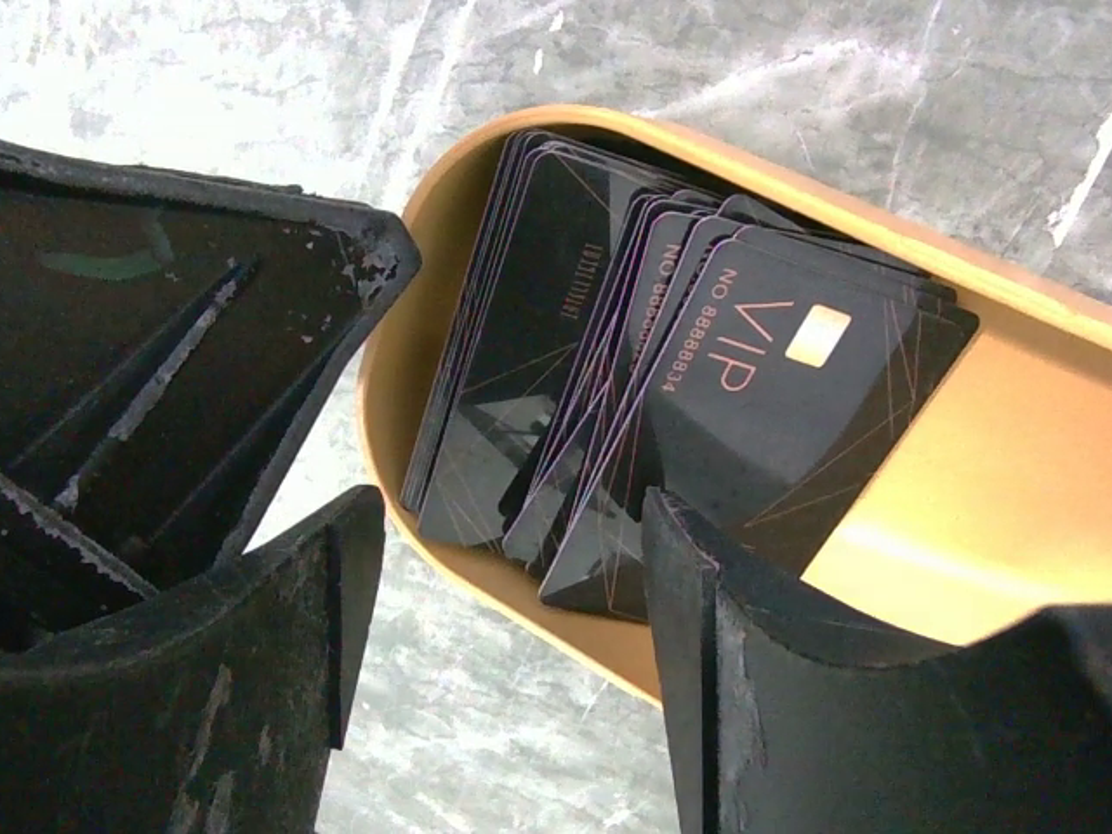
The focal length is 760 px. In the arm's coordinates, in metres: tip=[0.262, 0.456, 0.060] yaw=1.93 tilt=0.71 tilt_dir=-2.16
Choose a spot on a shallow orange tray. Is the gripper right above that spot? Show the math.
Shallow orange tray: pixel (1065, 490)
Spot straight below the gripper: (534, 489)
Offset right in the image ≈ 0.097 m
Offset up in the image ≈ 0.005 m
Image right, in the arm's axes = (cos(yaw), sin(yaw)) = (cos(1.93), sin(1.93)) = (-0.352, 0.936)
Image up, in the arm's axes = (-sin(yaw), cos(yaw)) = (-0.936, -0.352)
Move = offset right × image right + offset up × image up = 0.097 × (-0.352, 0.936) + 0.005 × (-0.936, -0.352) = (-0.039, 0.089) m
Target = tip + move = (0.262, 0.456) + (-0.039, 0.089) = (0.223, 0.545) m
Length of the move = √((-0.039)² + 0.089²) = 0.097 m
Lined up (within 0.02 m)? 0.097 ≥ 0.02, so no
